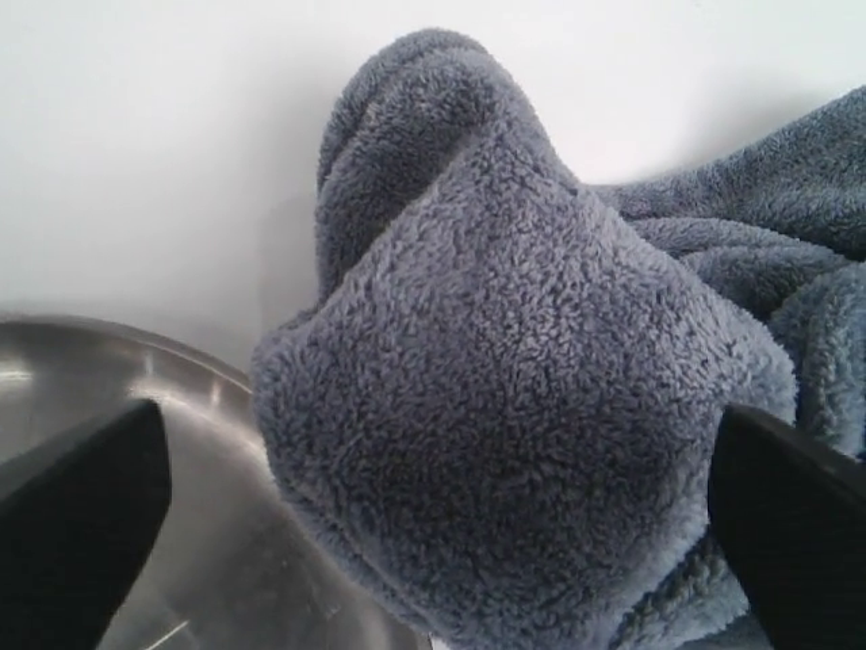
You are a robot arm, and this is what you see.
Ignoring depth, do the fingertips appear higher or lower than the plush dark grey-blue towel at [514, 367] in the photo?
Lower.
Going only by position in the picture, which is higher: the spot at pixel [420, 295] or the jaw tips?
The spot at pixel [420, 295].
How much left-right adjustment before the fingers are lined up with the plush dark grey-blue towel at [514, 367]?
Right by 1.6 centimetres.
